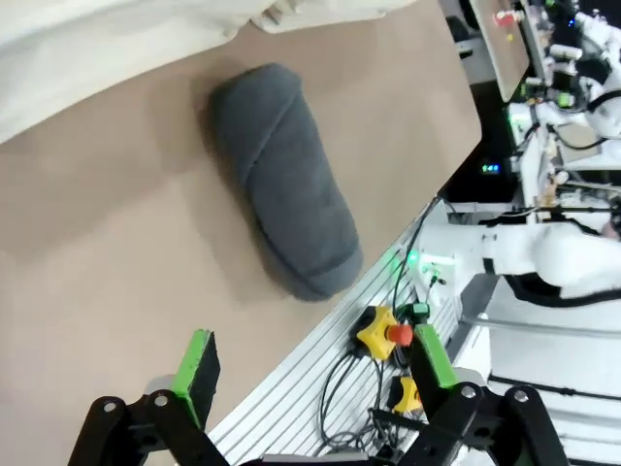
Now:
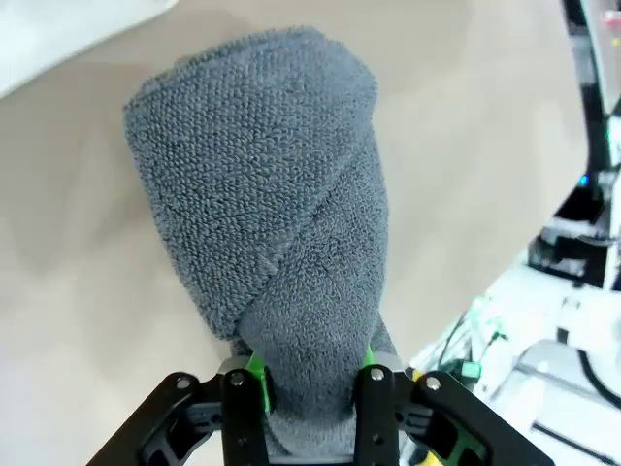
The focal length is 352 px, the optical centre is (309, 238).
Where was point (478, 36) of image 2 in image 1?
[385, 49]
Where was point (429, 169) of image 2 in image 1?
[364, 133]
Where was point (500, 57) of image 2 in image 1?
[401, 62]
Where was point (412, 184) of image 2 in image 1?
[356, 141]
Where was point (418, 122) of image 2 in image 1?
[354, 104]
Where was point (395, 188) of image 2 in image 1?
[346, 143]
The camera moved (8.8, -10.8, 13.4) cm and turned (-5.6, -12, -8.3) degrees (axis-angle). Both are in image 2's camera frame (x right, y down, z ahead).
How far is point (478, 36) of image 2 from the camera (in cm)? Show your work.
Same point in image 1: (385, 49)
Lens distortion: too large to triangulate
Estimated depth ≈ 29.6 cm
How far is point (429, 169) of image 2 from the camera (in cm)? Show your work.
Same point in image 1: (364, 133)
Lens distortion: too large to triangulate
Estimated depth ≈ 28.4 cm
